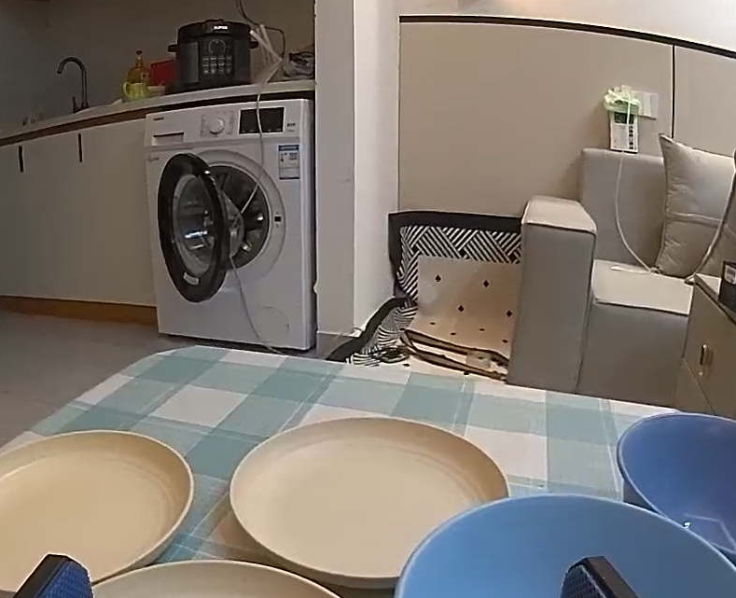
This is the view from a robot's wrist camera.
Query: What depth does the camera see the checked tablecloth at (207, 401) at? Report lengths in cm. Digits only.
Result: 55.3
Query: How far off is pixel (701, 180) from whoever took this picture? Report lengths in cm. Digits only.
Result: 158.4
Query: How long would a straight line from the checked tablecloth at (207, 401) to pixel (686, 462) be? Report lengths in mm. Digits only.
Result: 439
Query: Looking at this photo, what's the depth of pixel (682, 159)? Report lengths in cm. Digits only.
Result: 161.6
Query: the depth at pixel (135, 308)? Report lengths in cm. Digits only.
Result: 219.4
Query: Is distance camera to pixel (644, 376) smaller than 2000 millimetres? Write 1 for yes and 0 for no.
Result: 1
